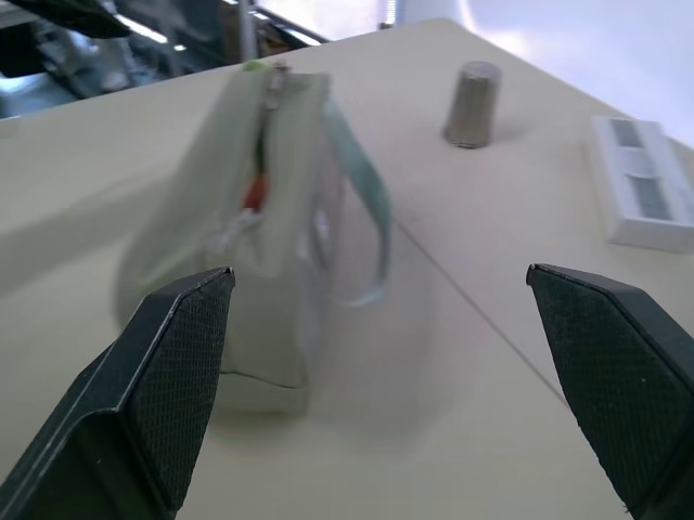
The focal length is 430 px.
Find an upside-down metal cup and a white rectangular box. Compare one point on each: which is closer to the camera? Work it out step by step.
Upside-down metal cup: pixel (472, 103), depth ~ 48.7 cm
White rectangular box: pixel (643, 179), depth ~ 42.9 cm
Depths: 42.9 < 48.7
Answer: white rectangular box
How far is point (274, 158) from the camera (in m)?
0.268
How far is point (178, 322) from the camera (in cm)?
7.1
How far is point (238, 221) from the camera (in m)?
0.234
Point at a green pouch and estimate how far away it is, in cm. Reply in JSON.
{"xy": [254, 228], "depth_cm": 23.3}
